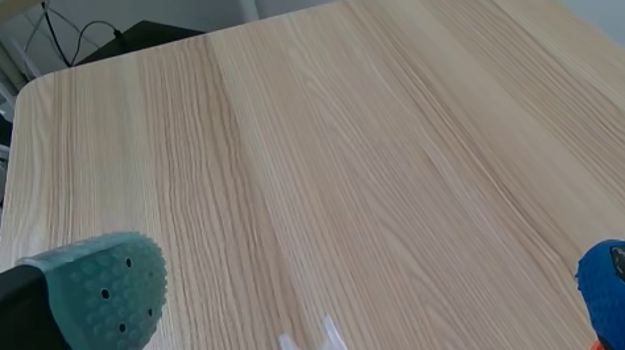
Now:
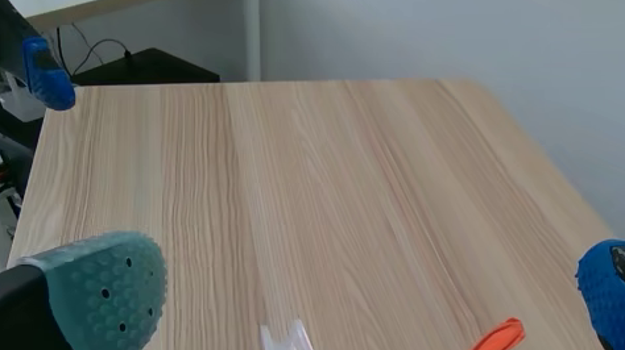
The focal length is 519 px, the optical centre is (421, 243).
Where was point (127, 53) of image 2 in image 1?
[116, 32]
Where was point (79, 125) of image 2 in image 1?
[53, 117]
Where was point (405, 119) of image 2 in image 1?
[424, 28]
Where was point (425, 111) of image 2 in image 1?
[446, 13]
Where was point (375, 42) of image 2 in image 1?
out of view
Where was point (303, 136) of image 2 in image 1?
[308, 74]
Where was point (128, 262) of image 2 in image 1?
on the gripper
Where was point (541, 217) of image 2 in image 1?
[618, 113]
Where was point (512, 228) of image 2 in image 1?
[584, 134]
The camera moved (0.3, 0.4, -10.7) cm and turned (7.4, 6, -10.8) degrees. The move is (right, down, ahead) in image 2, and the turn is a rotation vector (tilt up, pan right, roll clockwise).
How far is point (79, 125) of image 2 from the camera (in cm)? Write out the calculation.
Same point in image 1: (53, 117)
Lens distortion: too large to triangulate
Depth ≈ 58.4 cm
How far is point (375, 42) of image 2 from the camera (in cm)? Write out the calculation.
Same point in image 1: out of view, so can't triangulate
Depth ≈ 105.2 cm
